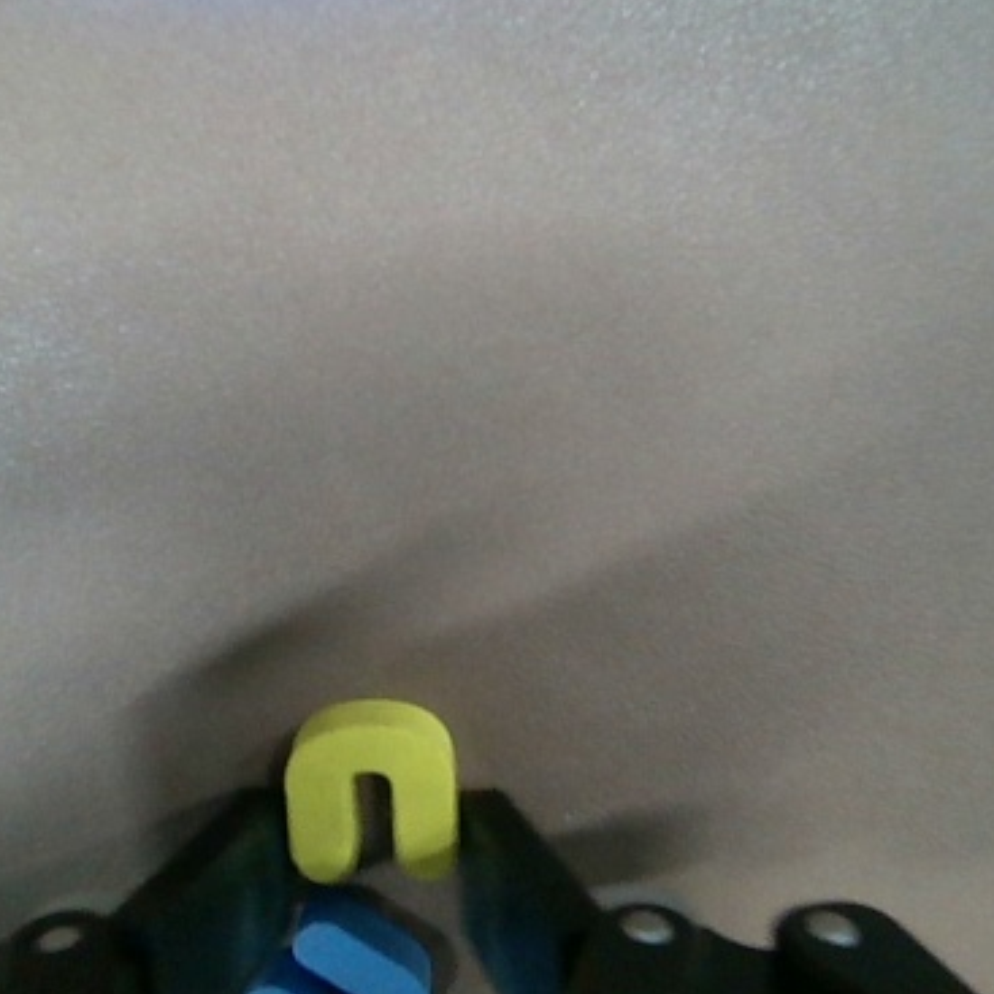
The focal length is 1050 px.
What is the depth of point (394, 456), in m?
0.14
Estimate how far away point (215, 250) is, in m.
0.13
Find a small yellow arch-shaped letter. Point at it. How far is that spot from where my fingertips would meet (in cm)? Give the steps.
Where the fingertips would meet: pixel (376, 827), depth ≈ 16.4 cm
Small yellow arch-shaped letter: pixel (369, 738), depth ≈ 14.0 cm
Forward = object depth - fingertip depth = 14.0 - 16.4 = -2.4 cm
Right of the fingertips ≈ 0.1 cm
Down from the fingertips ≈ -2.1 cm
Total distance = sqrt(forward^2 + right^2 + down^2) = sqrt((-2.4)^2 + 0.1^2 + (-2.1)^2) = 3.2 cm
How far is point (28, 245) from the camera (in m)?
0.13
